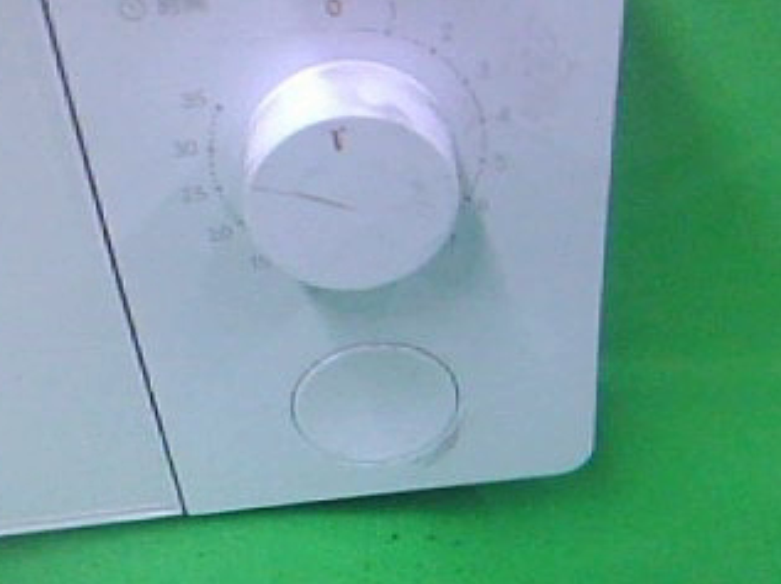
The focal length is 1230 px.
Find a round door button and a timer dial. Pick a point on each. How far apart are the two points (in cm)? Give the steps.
Round door button: pixel (380, 410), depth ≈ 25.5 cm
Timer dial: pixel (356, 173), depth ≈ 19.9 cm
Difference in the image plane ≈ 4.1 cm
Depth difference = 25.5 - 19.9 = 5.6 cm
Distance = √(difference in the image plane² + depth difference²) = √(4.1² + 5.6²) = 6.9 cm
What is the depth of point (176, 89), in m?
0.205
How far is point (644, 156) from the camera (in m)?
0.396
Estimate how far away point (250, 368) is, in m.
0.246
